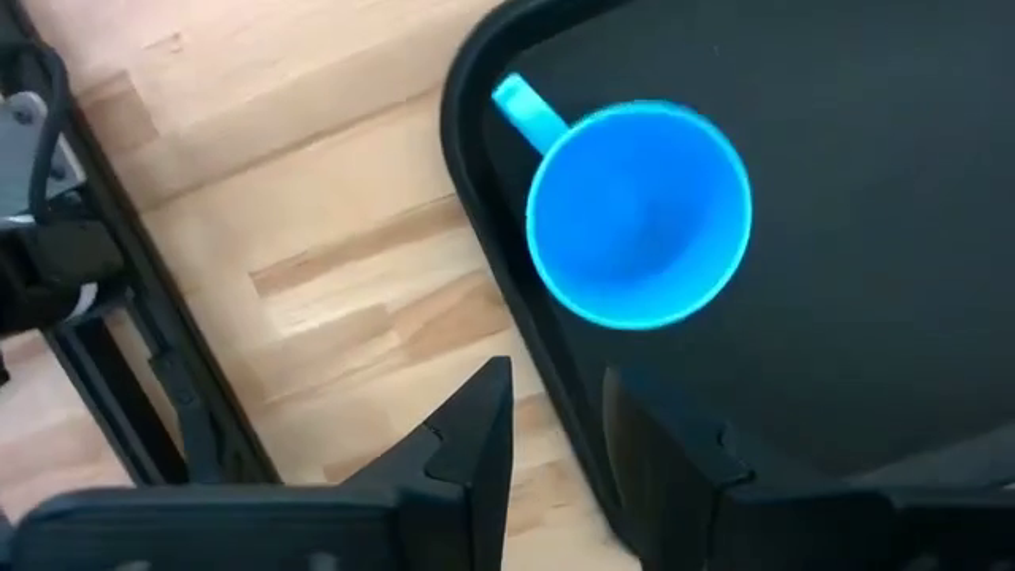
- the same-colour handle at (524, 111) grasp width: 1.5 cm
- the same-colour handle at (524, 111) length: 3.1 cm
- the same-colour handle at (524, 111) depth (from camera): 20.0 cm
